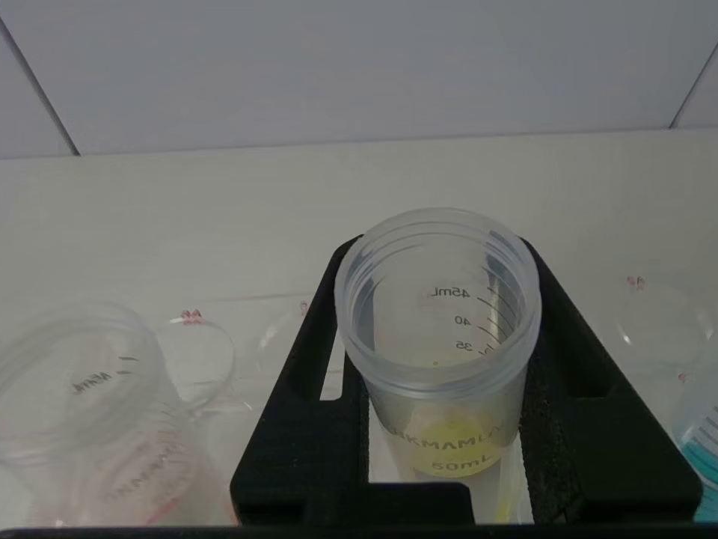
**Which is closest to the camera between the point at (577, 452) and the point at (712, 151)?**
The point at (577, 452).

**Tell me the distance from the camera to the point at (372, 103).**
The point at (372, 103) sits about 33.1 centimetres away.

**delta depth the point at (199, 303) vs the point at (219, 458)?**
Close to 5.4 centimetres.

